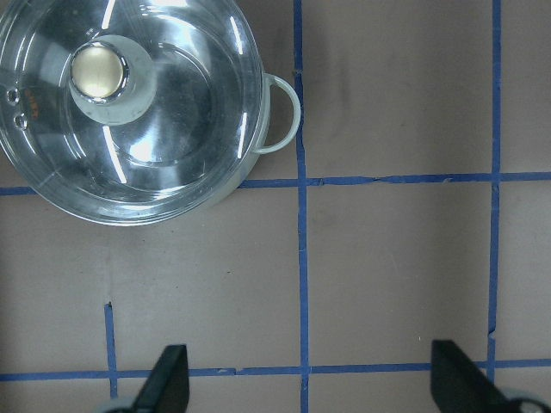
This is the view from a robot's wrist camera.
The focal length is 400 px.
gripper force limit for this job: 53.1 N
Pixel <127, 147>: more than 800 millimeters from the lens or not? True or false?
False

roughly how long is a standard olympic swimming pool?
an olympic swimming pool is 50 metres long.

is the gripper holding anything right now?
no, nothing

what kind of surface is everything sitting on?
a brownish-grey surface with blue grid lines

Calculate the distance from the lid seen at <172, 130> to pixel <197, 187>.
96 millimeters

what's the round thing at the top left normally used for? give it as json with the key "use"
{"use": "cooking food"}

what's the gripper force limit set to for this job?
the gripper force limit is 53.1 N.

